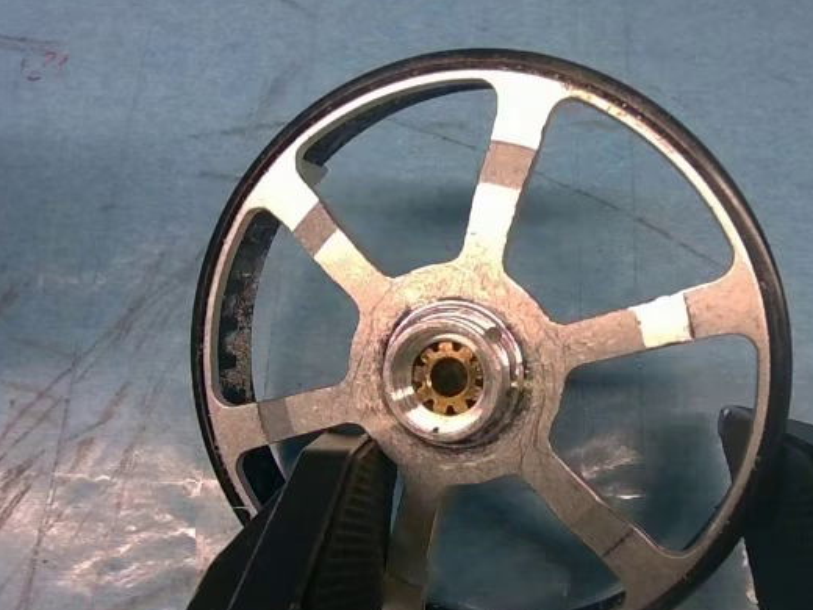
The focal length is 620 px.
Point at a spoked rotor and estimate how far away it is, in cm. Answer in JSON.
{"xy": [493, 351], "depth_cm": 8.3}
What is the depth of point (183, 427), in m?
0.118
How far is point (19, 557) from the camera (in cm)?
11.2
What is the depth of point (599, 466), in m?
0.113
